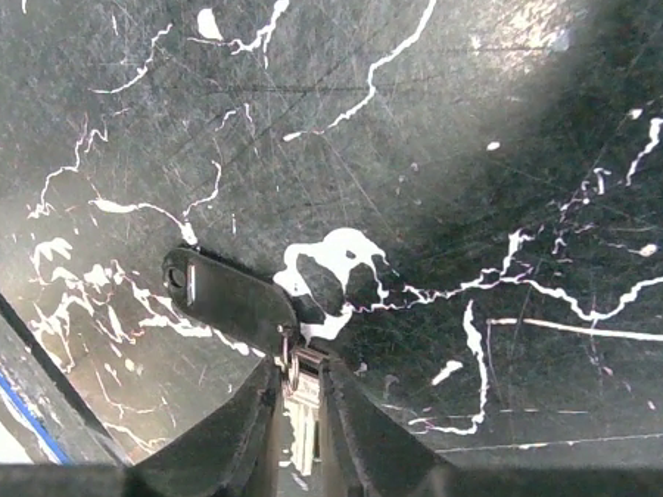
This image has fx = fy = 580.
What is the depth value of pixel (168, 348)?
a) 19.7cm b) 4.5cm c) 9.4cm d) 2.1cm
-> a
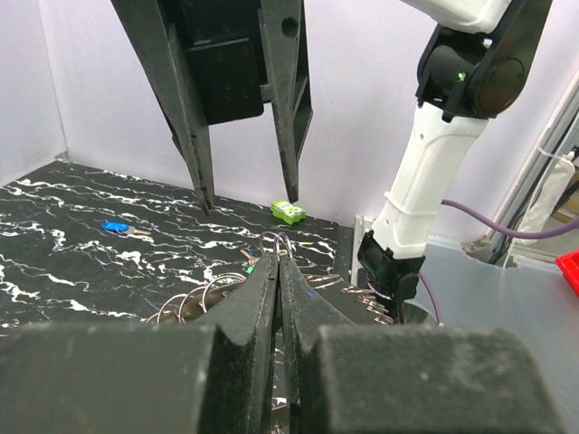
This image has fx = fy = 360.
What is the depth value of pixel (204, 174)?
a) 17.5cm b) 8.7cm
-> a
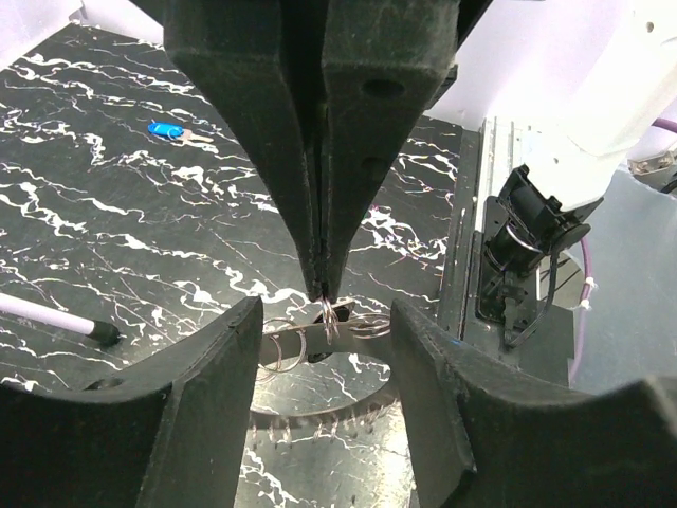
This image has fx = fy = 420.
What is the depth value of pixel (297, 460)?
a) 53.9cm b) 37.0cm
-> b
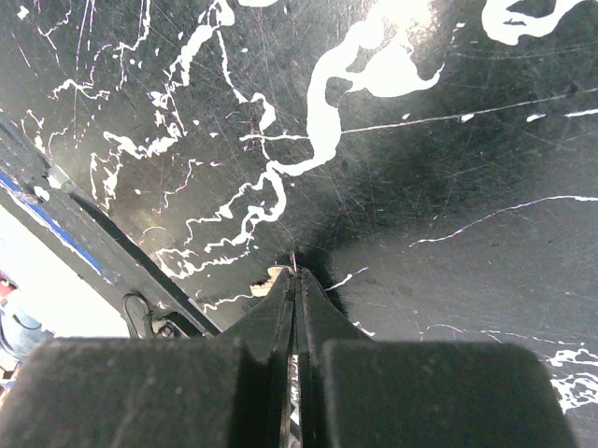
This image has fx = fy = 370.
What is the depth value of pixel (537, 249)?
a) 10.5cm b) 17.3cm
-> a
